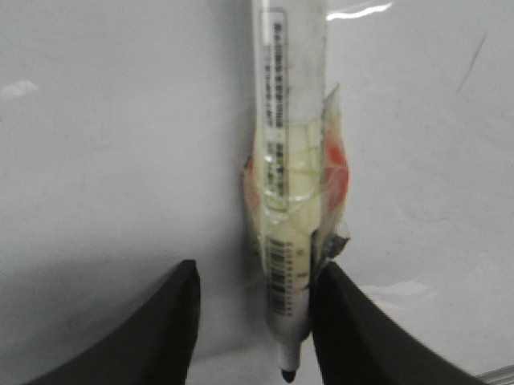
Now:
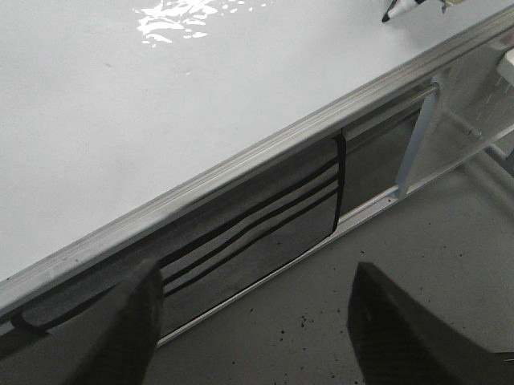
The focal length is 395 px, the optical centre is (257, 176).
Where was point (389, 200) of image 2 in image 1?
out of view
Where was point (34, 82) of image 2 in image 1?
[116, 198]
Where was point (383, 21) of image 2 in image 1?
out of view
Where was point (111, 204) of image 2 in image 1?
out of view
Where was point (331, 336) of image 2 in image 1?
out of view
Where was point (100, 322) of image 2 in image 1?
on the gripper
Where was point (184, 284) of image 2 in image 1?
out of view
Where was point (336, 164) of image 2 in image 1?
out of view
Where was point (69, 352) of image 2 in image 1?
on the gripper
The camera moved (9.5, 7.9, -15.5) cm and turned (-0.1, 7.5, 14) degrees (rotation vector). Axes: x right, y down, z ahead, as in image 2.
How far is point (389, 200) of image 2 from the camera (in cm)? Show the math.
Same point in image 1: out of view, so can't triangulate
Depth ~ 73.3 cm
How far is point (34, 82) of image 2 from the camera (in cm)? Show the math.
Same point in image 1: (116, 198)
Lens distortion: small
Without the rotation = (116, 198) rotated by (0.1, -7.5, -14) degrees = (65, 240)
Parallax in y = 240 - 82 = 158 px
Pixels from centre = 240 - 176 = 64 px
Depth = (focal length * move down - pixels from centre * move ahead) / parallax = (395 * 7.9 - 64 * (-15.5)) / 158 = (3120.5 - (-992)) / 158 = 4112.5 / 158 = 26.0 cm
